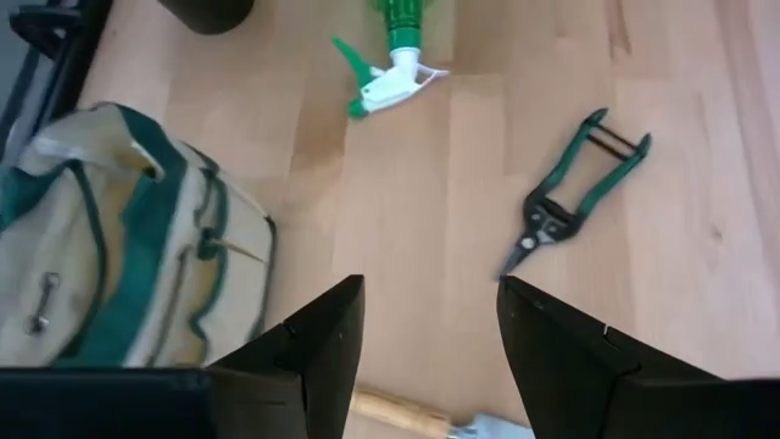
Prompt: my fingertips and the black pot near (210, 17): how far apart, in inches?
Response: 15.9

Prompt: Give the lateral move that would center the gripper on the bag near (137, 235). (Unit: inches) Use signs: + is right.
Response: -5.3

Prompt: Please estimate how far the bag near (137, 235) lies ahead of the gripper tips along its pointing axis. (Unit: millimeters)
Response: 80

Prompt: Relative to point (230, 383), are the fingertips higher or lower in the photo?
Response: higher

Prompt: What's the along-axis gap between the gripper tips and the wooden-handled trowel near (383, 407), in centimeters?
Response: 12.6

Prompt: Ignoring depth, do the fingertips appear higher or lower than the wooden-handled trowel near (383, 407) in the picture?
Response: higher

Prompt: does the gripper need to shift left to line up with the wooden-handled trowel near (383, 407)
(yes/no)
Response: yes

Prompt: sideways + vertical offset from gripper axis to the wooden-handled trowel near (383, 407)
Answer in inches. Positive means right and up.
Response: (-0.7, -6.6)

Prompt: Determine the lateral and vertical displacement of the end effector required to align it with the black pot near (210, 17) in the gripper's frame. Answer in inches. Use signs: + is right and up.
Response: (-7.6, 4.5)

